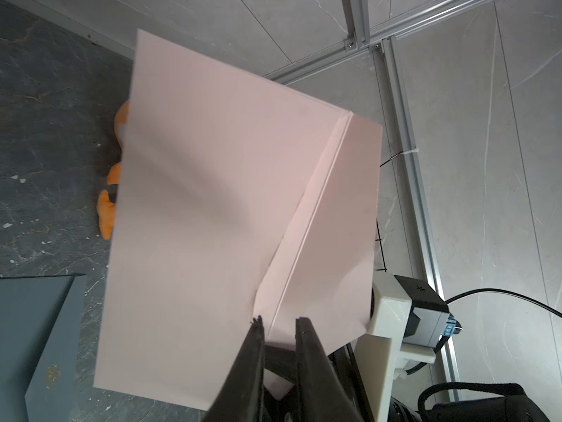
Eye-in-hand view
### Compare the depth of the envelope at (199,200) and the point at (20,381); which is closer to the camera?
In the depth comparison of the envelope at (199,200) and the point at (20,381), the closer one is the envelope at (199,200).

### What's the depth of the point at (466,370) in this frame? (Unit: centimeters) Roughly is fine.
Looking through the camera, the point at (466,370) is about 60 cm away.

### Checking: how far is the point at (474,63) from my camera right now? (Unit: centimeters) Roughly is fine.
The distance between the lens and the point at (474,63) is 53 cm.

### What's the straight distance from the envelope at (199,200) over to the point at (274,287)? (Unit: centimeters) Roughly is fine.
The vector from the envelope at (199,200) to the point at (274,287) has a length of 7 cm.

